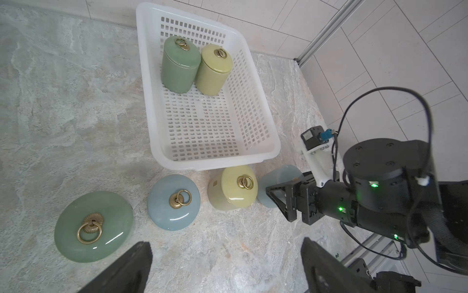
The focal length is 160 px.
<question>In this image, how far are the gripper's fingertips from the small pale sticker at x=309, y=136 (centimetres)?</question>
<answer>25.6 centimetres.</answer>
